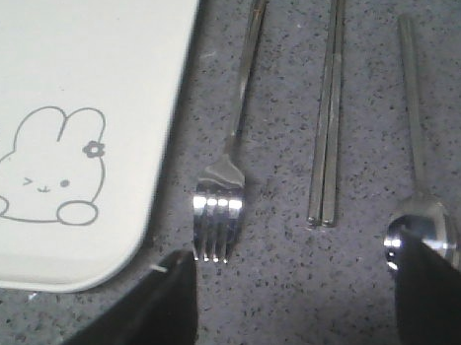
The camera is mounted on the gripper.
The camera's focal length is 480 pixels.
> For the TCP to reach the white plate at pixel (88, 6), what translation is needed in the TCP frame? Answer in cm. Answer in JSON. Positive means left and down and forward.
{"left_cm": 14, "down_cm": -5, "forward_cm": 24}
